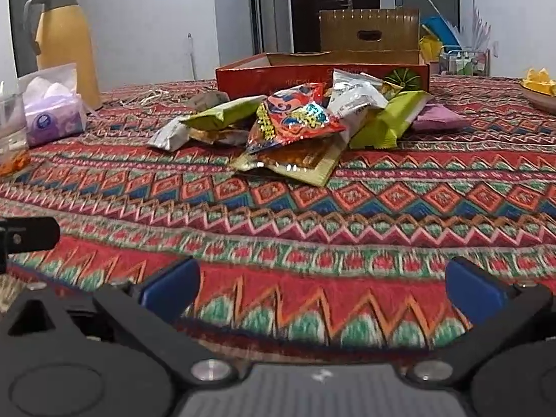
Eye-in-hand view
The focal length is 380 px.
Is the green packet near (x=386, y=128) narrow enough to fit between gripper fingers that open to 8 centimetres? True or false?
true
To bring the green packet to the red box near (x=262, y=73), is the motion to the right or to the left in the image?
left
